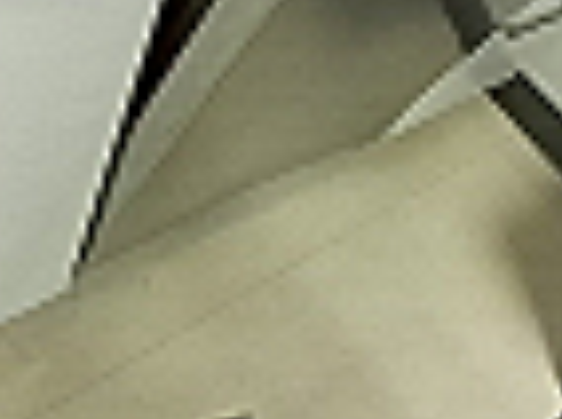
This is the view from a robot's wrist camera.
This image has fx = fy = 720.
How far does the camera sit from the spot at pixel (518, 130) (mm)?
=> 1661
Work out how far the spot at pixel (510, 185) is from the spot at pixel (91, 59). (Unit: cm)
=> 117.2
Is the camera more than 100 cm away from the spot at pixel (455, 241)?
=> yes
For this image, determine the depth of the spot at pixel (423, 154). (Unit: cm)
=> 148.0
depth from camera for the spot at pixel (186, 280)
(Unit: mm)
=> 1116
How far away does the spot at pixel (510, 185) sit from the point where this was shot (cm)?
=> 153.3
